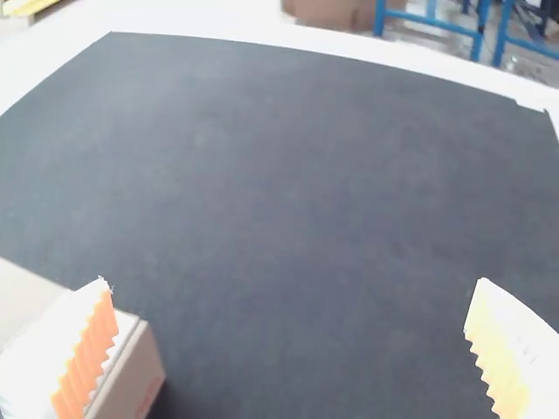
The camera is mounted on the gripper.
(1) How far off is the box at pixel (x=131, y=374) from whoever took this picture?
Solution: 32.6 centimeters
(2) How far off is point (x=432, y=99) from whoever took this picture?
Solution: 80.0 centimeters
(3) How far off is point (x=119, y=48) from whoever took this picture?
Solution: 93.7 centimeters
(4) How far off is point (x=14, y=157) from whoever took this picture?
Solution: 62.9 centimeters
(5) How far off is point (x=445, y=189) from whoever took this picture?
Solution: 60.9 centimeters
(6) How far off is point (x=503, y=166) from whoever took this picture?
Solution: 66.2 centimeters
